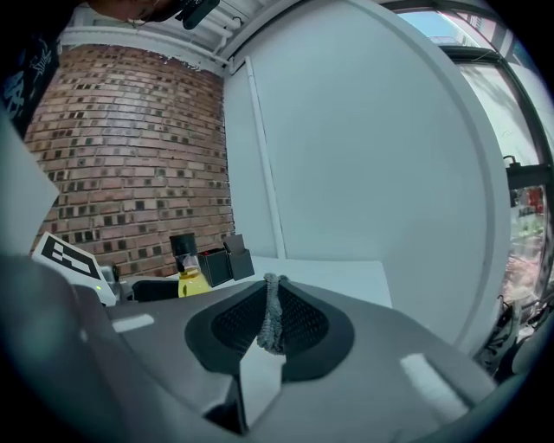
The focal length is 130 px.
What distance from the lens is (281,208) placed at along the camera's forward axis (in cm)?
62.3

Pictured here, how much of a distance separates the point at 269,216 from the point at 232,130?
0.71 meters

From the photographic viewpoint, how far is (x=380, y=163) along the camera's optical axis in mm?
338

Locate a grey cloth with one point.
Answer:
(274, 316)

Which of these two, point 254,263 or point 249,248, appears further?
point 249,248

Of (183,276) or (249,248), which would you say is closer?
(183,276)

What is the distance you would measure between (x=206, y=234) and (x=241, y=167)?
470 mm

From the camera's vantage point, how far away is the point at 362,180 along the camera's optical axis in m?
0.39

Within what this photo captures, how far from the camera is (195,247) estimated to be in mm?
152

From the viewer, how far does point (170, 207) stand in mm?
587

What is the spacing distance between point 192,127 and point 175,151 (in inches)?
9.16

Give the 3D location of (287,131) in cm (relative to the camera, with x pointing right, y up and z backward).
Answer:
(5.7, 41.0, -54.7)

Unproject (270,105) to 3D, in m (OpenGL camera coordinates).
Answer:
(-0.029, 0.619, -0.589)

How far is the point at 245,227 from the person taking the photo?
0.81 meters

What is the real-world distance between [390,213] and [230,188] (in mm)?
897

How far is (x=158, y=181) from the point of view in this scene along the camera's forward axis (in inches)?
21.35

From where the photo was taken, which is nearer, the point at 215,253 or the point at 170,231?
the point at 215,253

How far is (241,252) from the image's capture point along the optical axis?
1.630 feet
